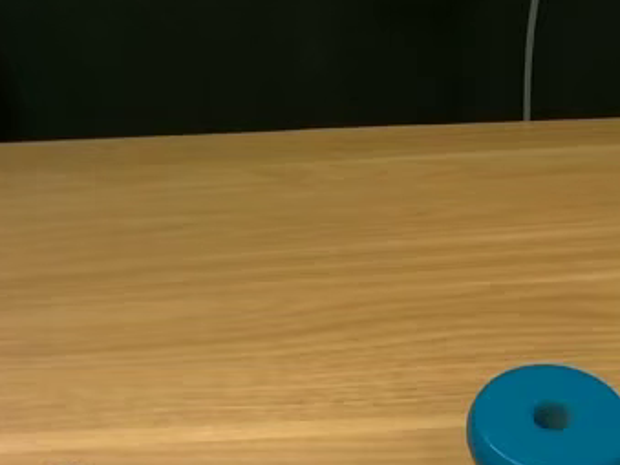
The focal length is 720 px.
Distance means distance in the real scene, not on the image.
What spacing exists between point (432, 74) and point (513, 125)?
0.417ft

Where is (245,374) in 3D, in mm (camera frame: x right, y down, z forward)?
(-29, 68, 348)

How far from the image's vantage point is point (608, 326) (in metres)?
0.344

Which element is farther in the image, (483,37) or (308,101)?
(308,101)

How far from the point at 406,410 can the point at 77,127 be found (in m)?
0.532

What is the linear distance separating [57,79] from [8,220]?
0.783ft

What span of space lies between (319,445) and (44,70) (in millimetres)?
535

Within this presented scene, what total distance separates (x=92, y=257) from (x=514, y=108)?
425 millimetres

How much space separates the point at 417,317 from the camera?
370mm

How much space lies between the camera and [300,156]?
570 mm

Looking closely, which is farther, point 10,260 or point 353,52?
point 353,52

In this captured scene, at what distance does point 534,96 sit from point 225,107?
0.986ft

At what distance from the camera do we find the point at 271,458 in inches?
11.75

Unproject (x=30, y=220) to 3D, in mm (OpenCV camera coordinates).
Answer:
(-186, -8, 516)

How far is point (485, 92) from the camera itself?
0.684 metres

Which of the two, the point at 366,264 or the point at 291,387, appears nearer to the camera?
the point at 291,387

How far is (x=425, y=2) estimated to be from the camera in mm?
650

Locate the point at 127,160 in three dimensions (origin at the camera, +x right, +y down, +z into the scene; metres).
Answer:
(-0.141, -0.057, 0.594)

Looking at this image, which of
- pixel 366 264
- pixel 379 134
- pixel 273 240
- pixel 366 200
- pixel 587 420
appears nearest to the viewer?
pixel 587 420

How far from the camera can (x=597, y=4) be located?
63.1 centimetres

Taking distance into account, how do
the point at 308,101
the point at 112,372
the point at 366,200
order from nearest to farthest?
the point at 112,372
the point at 366,200
the point at 308,101

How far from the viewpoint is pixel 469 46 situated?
665 mm

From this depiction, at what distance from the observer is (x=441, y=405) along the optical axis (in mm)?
312
